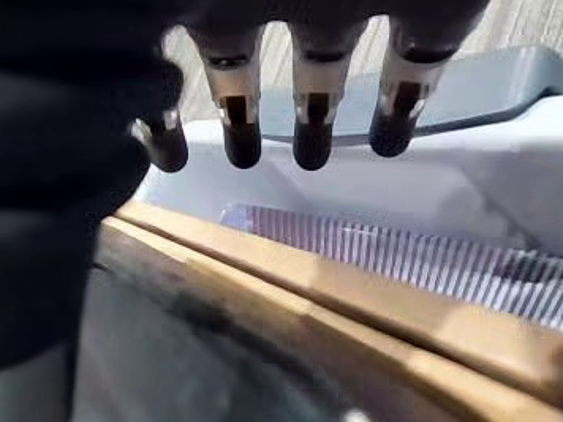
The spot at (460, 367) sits 0.112 m from the camera.
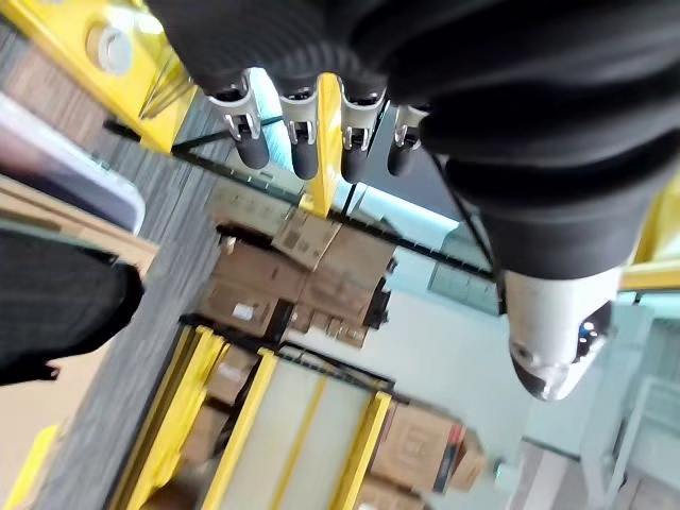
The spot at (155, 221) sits 1.315 m from the camera.
